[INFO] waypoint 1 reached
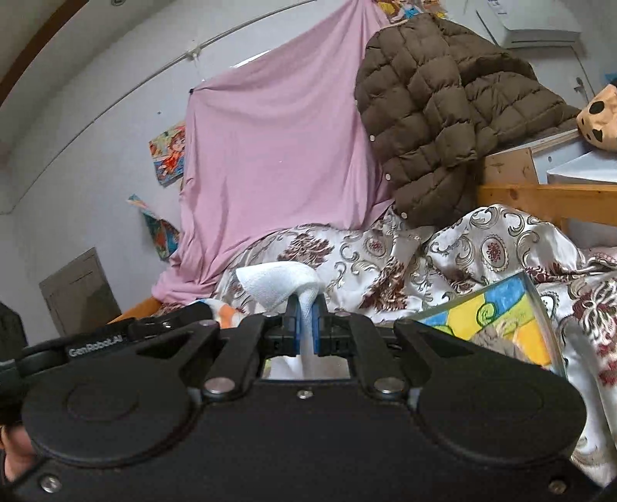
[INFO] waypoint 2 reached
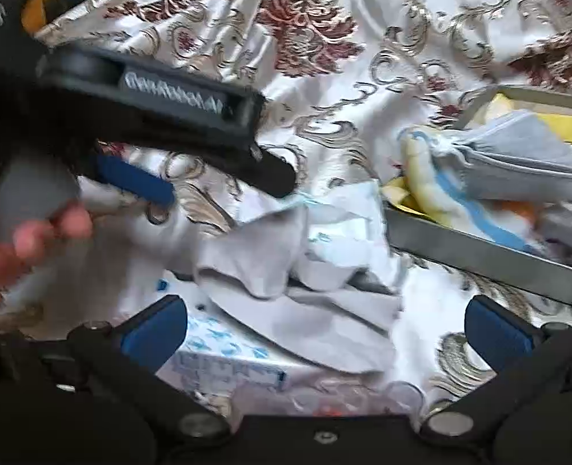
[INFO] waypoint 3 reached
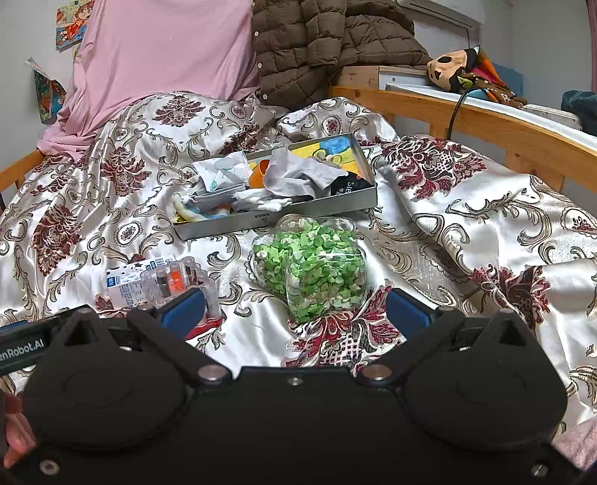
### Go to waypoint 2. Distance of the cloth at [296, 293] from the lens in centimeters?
The camera sees the cloth at [296, 293] at a depth of 20.1 cm.

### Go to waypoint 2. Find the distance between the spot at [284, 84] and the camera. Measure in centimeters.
Looking through the camera, the spot at [284, 84] is about 46.8 cm away.

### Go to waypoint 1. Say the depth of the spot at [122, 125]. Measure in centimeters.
In camera coordinates, the spot at [122, 125] has a depth of 147.9 cm.

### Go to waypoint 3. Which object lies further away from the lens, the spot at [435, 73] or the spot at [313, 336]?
When the spot at [435, 73] and the spot at [313, 336] are compared by camera distance, the farther is the spot at [435, 73].

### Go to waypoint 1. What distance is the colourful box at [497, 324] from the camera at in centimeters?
Along the camera's viewing axis, the colourful box at [497, 324] is 34.4 cm out.

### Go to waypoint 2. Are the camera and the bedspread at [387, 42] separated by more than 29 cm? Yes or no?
Yes.

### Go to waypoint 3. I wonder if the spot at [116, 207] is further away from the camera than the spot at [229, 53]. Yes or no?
No.

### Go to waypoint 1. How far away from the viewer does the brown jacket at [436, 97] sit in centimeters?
The distance between the camera and the brown jacket at [436, 97] comes out to 63.1 cm.

